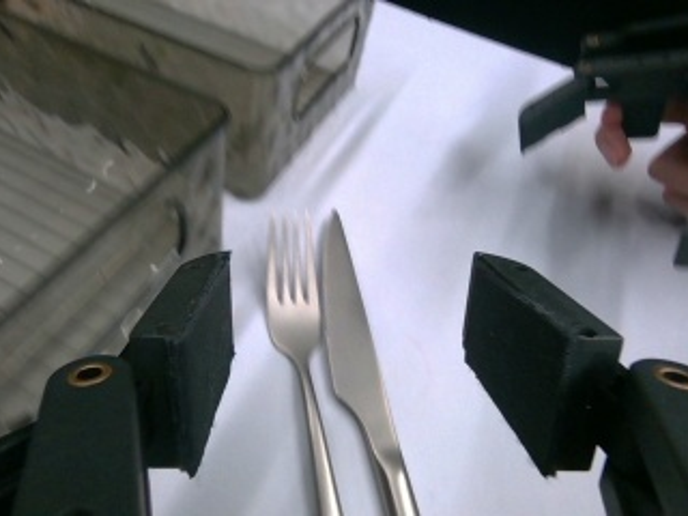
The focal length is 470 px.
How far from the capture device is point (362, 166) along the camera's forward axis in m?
0.282

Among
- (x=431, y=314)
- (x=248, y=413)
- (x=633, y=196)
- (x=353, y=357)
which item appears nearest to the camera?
(x=248, y=413)

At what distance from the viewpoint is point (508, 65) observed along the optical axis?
15.61 inches

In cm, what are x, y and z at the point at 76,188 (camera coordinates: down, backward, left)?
(-3.5, -22.4, 13.4)

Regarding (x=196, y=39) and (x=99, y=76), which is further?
(x=196, y=39)

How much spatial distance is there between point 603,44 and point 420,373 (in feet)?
0.644

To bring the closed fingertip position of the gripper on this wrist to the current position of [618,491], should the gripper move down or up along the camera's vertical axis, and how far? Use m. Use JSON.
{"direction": "down", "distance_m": 0.024}

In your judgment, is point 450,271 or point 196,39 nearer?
point 450,271

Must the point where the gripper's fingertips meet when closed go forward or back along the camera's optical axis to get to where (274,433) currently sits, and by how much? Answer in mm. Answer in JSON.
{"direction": "forward", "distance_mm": 62}

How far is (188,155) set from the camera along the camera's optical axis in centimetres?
14.7

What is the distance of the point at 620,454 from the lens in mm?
68

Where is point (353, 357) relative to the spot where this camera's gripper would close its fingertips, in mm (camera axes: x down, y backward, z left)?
(35, -85, -3)

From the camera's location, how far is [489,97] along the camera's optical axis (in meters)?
0.359

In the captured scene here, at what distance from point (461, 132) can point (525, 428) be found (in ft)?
0.898

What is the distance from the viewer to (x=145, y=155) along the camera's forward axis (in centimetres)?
20.3

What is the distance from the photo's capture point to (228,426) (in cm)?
17.3

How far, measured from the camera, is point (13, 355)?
0.361 feet

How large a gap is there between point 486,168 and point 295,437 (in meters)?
0.210

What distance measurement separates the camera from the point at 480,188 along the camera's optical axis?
29.2 cm

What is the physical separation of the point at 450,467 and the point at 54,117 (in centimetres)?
23.4

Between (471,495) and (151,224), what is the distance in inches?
6.01

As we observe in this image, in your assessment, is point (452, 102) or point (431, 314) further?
point (452, 102)

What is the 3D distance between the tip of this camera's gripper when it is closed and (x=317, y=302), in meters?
0.102

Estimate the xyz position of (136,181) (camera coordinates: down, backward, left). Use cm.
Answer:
(-3.7, -22.1, 10.2)

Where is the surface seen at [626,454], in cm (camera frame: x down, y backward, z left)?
(2.7, -6.7, -3.9)

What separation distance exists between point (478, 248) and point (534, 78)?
0.685ft

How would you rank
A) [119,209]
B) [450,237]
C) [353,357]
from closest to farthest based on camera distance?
[119,209] → [353,357] → [450,237]
